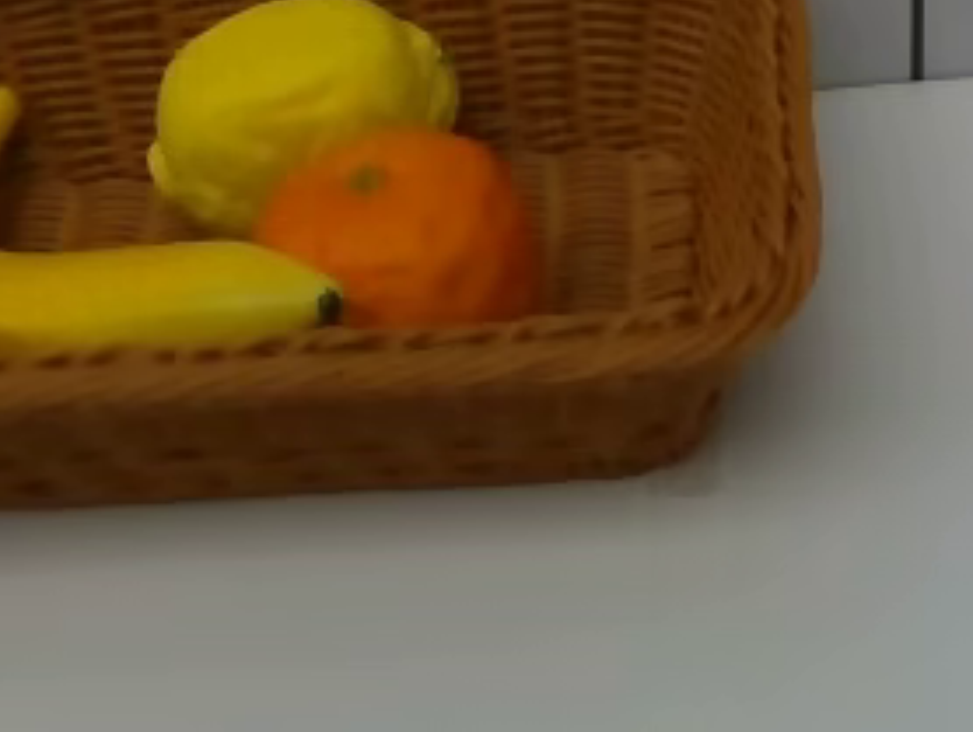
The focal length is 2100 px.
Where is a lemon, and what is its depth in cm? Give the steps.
Position in the image: (292, 78)
Edge pixels: (152, 170), (423, 30)
Span in pixels = √((423 − 152)² + (170 − 30)²) = 305 px
Actual span ≈ 8.4 cm
Distance = focal length × actual span ÷ span in pixels = 2100 × 8.4 ÷ 305 = 57.8 cm
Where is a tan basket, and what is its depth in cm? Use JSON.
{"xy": [635, 61], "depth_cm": 63.3}
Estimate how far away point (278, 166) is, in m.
0.570
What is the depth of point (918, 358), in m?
0.584
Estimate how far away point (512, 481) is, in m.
0.562
